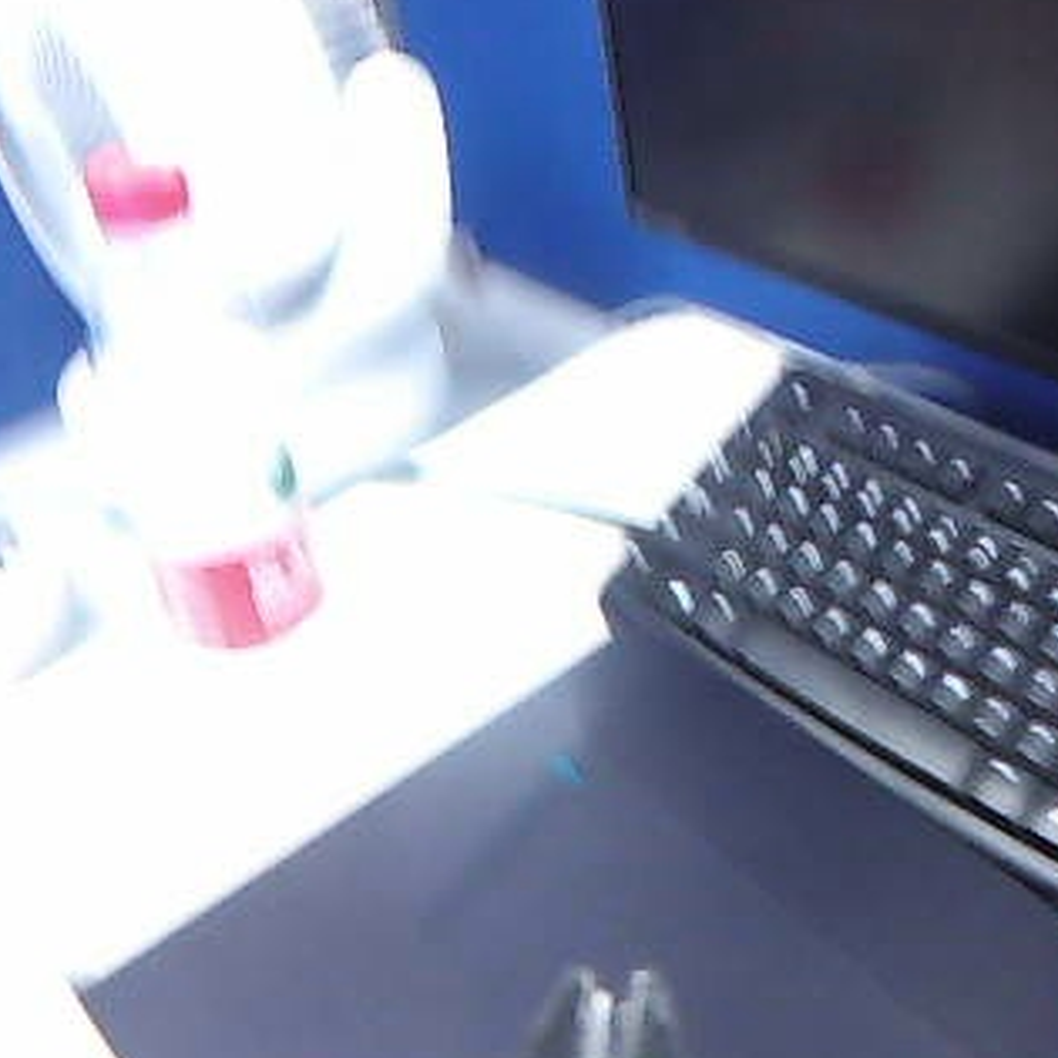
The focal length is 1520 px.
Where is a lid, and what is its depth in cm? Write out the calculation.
Pixel: (139, 196)
Opposite edges: (93, 198), (182, 169)
Apparent size = √((182 - 93)² + (198 - 169)²) = 94 px
Real size ≈ 3.0 cm
Depth = focal length · real size / apparent size = 1520 · 3.0 / 94 = 48.5 cm
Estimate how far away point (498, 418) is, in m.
0.78
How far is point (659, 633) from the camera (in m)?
0.61
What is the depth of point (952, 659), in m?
0.57
